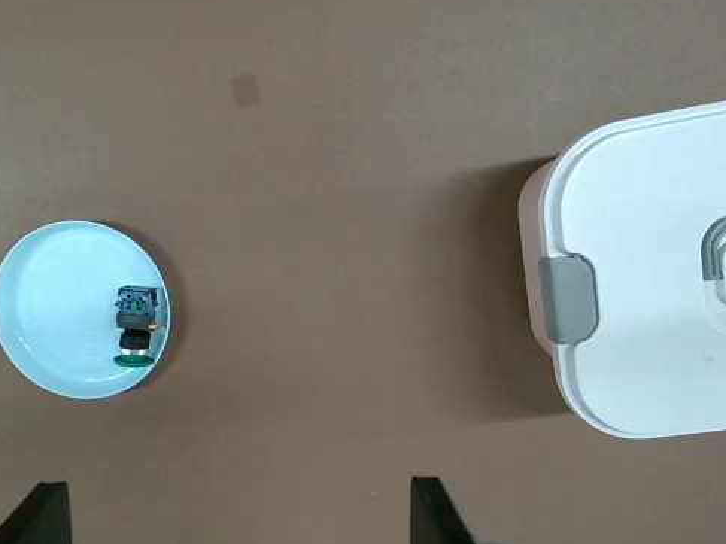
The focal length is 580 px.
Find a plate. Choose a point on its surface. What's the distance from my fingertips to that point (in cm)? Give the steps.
Where the fingertips would meet: at (244, 490), depth ≈ 16.4 cm
Plate: at (58, 280), depth ≈ 59.6 cm
Forward = object depth - fingertip depth = 59.6 - 16.4 = 43.2 cm
Right of the fingertips ≈ -21.9 cm
Down from the fingertips ≈ -5.3 cm
Distance = √(forward² + right² + down²) = √(43.2² + (-21.9)² + (-5.3)²) = 48.7 cm
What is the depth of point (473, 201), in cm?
56.0
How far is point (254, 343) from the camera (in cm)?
59.5
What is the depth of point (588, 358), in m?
0.422
